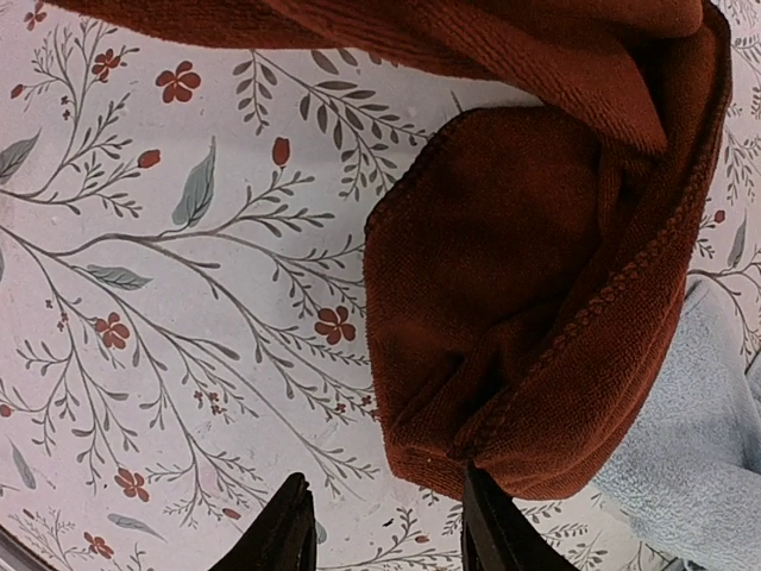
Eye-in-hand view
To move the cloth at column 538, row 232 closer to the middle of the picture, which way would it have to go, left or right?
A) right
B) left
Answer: B
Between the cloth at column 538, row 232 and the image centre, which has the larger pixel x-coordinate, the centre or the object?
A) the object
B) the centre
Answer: A
